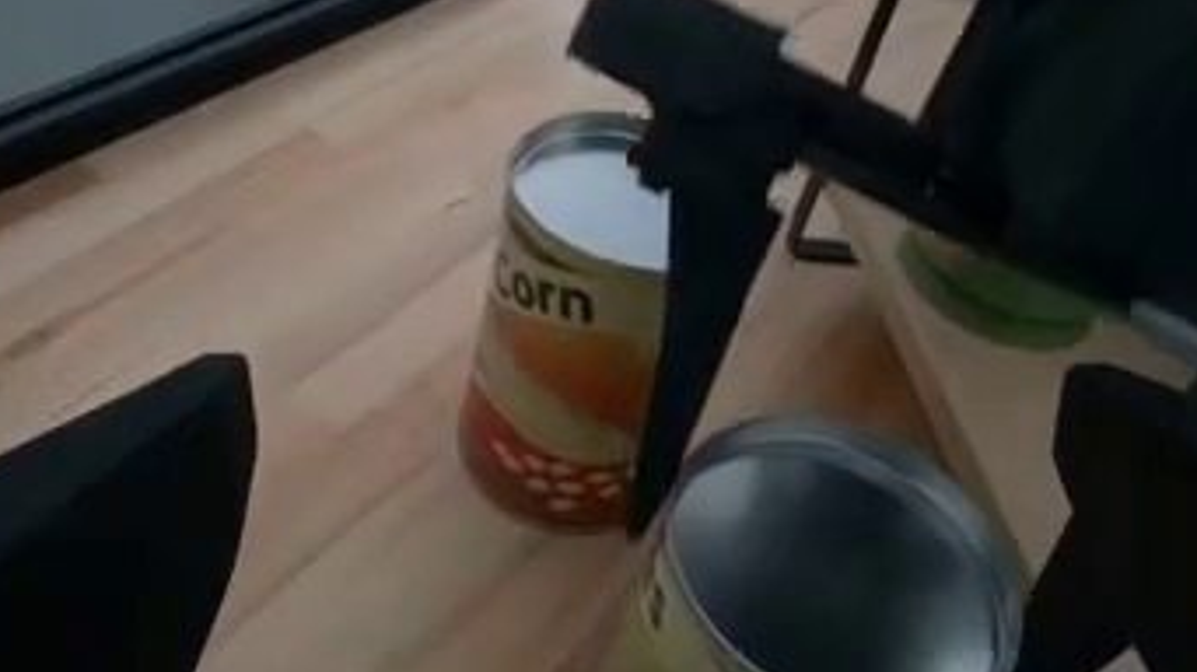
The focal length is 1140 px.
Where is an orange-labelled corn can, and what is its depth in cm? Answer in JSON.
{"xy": [589, 327], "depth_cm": 27.8}
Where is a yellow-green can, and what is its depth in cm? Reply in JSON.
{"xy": [824, 638], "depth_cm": 19.2}
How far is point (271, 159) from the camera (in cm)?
43.0
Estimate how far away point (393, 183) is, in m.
0.433
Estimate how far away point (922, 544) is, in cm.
20.3
